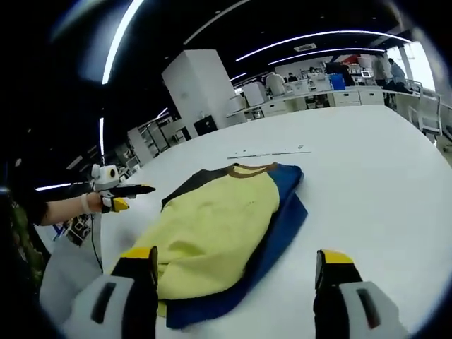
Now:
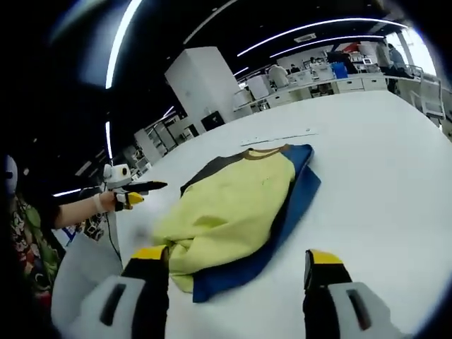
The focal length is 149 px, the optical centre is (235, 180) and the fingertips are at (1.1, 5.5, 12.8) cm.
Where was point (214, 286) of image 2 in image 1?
[188, 316]
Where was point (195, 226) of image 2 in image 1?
[171, 250]
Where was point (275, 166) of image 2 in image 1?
[260, 188]
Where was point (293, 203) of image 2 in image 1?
[274, 237]
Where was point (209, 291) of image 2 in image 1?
[182, 321]
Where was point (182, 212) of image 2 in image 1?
[160, 231]
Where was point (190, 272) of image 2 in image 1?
[165, 298]
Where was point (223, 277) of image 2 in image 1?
[196, 310]
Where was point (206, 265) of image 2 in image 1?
[180, 296]
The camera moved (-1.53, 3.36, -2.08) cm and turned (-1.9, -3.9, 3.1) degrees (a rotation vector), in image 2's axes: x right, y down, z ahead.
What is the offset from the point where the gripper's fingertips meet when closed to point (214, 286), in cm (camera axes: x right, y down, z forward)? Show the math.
Same point in image 1: (188, 316)
Lens distortion: too large to triangulate
Estimated depth ≈ 14.8 cm
Right of the camera ≈ -2.5 cm
Down from the camera ≈ 12.9 cm
Offset = (right, down, depth) - fingertips = (-2.5, 12.9, 14.8) - (1.1, 5.5, 12.8) = (-3.6, 7.4, 2.0) cm
Would the fingertips close on that exact spot? no
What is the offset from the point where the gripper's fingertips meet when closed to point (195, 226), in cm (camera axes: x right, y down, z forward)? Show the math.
Same point in image 1: (171, 250)
Lens distortion: too large to triangulate
Estimated depth ≈ 23.6 cm
Right of the camera ≈ -6.6 cm
Down from the camera ≈ 7.7 cm
Offset = (right, down, depth) - fingertips = (-6.6, 7.7, 23.6) - (1.1, 5.5, 12.8) = (-7.7, 2.2, 10.8) cm
Would the fingertips close on that exact spot? no
